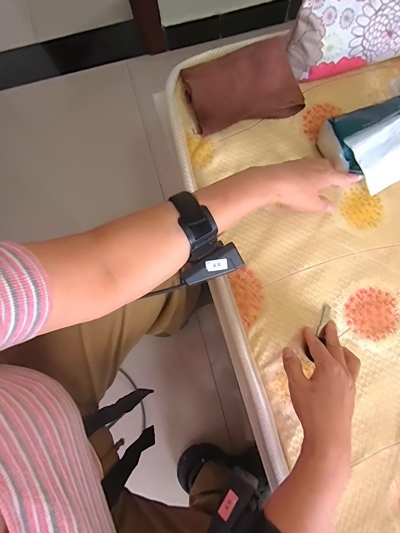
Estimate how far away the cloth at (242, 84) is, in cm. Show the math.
Edges: (185, 98), (293, 73)
True size ≈ 16.0 cm
Size in pixels = √((293 - 185)² + (98 - 73)²) = 111 px
Focal length ≈ 320 px
Depth = focal length × true size / size in pixels = 320 × 16.0 / 111 = 46.1 cm
